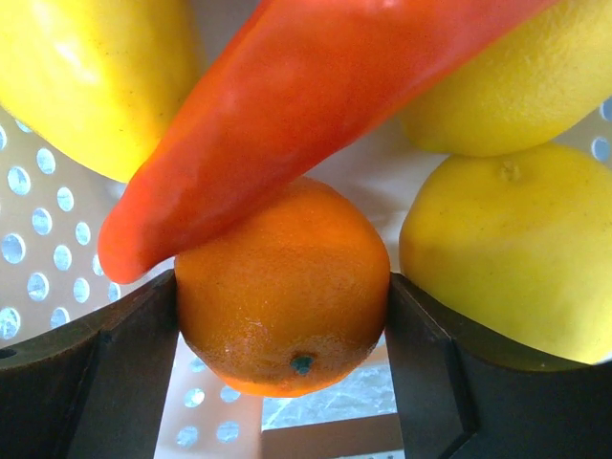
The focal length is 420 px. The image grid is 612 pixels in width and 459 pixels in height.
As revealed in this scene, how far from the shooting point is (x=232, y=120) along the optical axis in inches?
3.35

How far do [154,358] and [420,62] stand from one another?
9.8cm

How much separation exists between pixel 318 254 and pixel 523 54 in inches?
2.73

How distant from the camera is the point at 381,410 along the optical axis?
0.855ft

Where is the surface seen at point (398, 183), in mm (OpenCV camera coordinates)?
(39, -20, 177)

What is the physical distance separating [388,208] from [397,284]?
2.51 inches

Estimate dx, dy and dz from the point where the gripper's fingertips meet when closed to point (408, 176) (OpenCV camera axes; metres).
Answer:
(0.050, -0.040, 0.026)

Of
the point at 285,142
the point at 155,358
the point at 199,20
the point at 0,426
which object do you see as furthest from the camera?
the point at 199,20

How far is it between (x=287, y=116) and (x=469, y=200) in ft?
0.224

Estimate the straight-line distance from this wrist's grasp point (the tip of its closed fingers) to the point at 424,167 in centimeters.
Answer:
7.5

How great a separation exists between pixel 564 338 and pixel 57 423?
0.399 feet

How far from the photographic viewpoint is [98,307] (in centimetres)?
15.7

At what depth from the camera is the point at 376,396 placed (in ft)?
0.829

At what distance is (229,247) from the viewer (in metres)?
0.117

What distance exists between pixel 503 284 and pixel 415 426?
0.148 ft

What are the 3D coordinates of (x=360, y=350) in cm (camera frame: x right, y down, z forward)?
(1.7, 3.7, 12.8)

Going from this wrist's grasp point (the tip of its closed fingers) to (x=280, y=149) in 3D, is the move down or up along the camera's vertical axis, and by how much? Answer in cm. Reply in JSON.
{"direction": "up", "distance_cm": 3.5}

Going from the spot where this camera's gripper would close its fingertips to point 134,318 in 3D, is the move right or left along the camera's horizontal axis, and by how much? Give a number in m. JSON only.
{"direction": "left", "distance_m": 0.035}

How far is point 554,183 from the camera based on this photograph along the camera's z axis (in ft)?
0.385

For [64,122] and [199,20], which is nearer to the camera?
[64,122]

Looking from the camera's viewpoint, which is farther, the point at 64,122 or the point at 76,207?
the point at 76,207

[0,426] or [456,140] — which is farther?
[456,140]

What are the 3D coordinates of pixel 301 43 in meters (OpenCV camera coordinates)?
(-0.001, -0.033, 0.073)

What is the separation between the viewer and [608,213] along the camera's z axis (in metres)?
0.114

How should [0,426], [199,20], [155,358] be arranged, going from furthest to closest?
[199,20]
[155,358]
[0,426]

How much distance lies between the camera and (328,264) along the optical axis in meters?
0.117

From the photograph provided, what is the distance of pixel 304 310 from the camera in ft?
0.376
